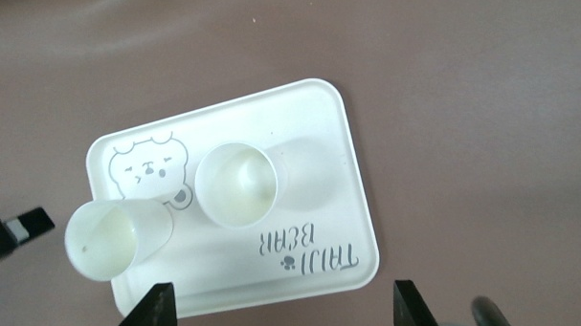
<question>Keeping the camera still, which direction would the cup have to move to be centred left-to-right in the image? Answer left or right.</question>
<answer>right</answer>
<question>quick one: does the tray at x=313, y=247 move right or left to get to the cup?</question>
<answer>left</answer>
